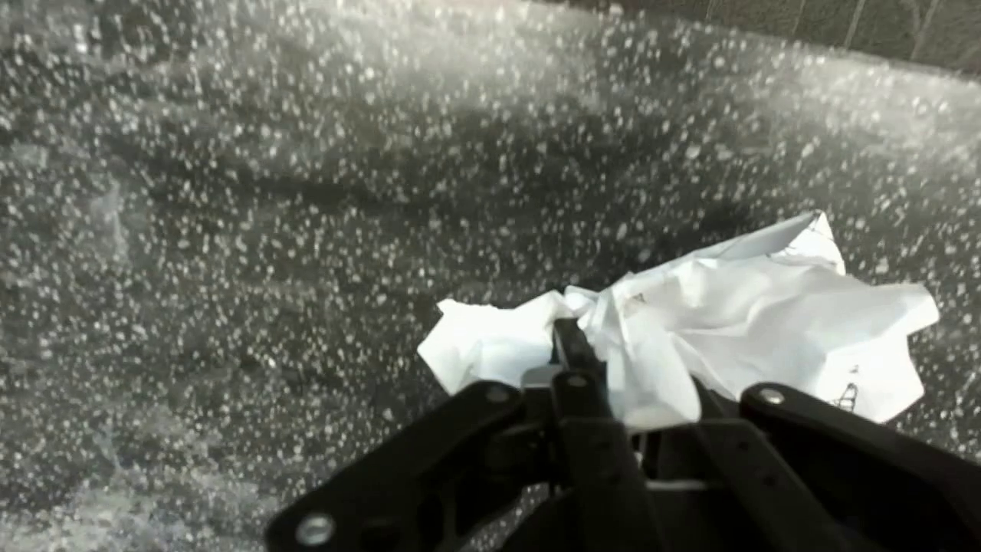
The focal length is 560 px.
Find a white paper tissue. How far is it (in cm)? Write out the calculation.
Pixel: (751, 313)
Edges: (431, 331), (937, 313)
Size in the image = √((937 - 431)² + (331 - 313)²) = 506 px
Real size ≈ 13.7 cm
Distance from the camera = focal length · real size / size in the image = 560 · 13.7 / 506 = 15.2 cm
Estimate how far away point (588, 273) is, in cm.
17.2
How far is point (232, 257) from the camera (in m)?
0.180
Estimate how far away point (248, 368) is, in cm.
19.2
